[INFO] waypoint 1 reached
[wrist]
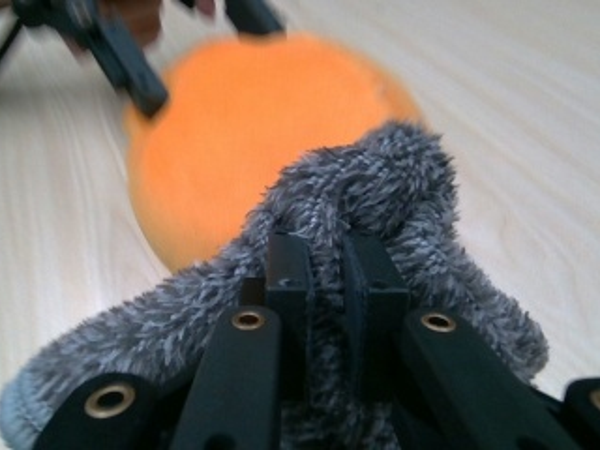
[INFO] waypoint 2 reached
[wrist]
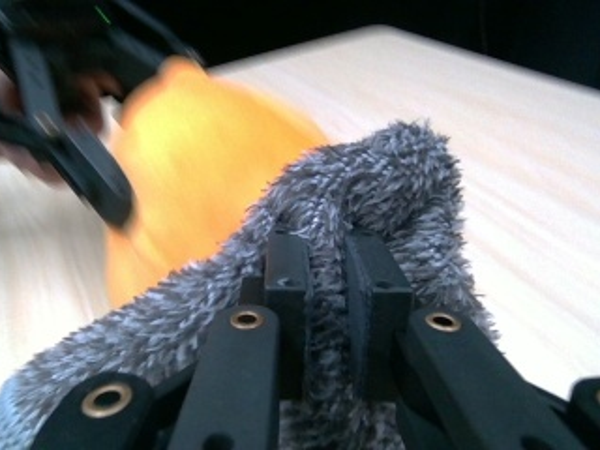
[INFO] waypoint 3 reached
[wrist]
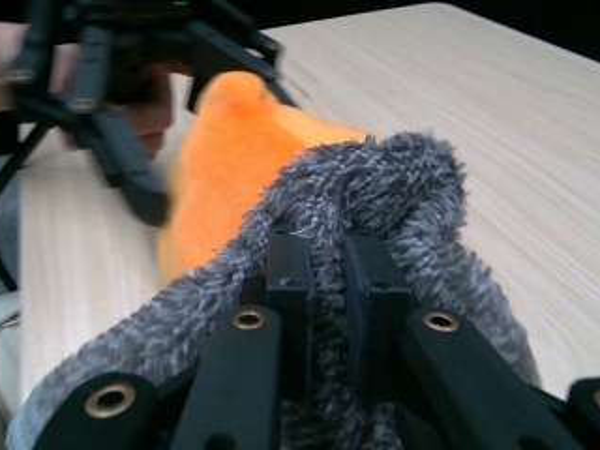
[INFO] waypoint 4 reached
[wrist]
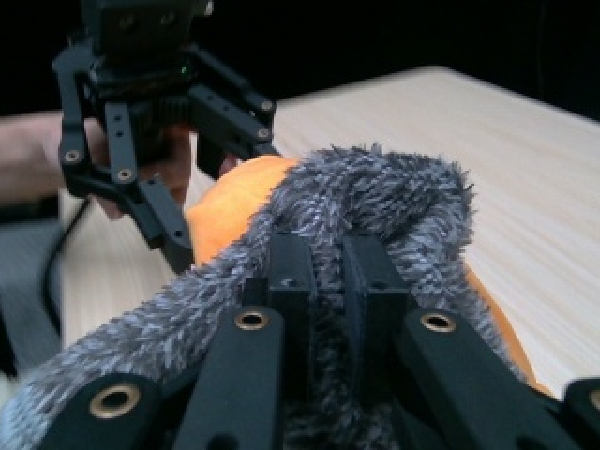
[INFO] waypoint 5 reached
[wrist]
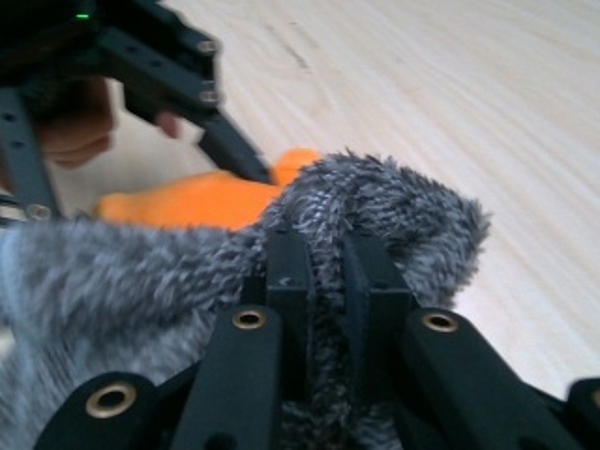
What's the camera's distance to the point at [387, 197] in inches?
4.3 inches
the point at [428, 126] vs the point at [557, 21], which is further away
the point at [557, 21]
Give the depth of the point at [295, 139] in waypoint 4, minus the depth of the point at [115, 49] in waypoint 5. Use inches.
14.4 inches
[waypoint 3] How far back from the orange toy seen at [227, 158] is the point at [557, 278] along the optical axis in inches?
4.9 inches
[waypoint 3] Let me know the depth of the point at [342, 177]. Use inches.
3.8 inches
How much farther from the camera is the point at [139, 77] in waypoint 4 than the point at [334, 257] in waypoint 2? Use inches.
4.1 inches
